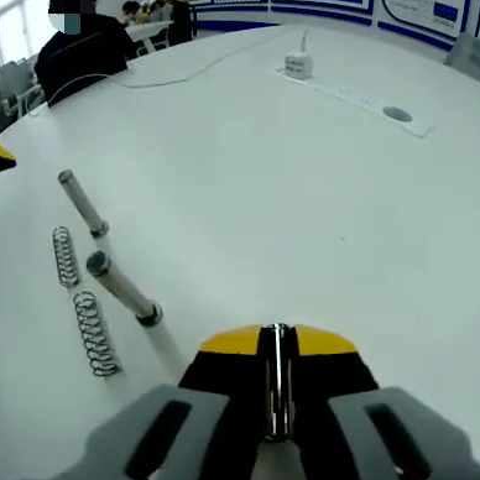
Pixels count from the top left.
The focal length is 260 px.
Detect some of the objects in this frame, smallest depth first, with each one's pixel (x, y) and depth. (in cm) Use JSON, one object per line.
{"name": "metal coil spring", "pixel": [98, 347], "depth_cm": 10.5}
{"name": "metal cylindrical pin", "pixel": [146, 311], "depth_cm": 11.6}
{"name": "metal coil spring", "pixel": [66, 261], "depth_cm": 13.7}
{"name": "metal cylindrical pin", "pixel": [98, 227], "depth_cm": 15.9}
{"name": "white power strip", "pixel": [392, 114], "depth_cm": 30.0}
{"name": "white power adapter", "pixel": [298, 66], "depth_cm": 35.0}

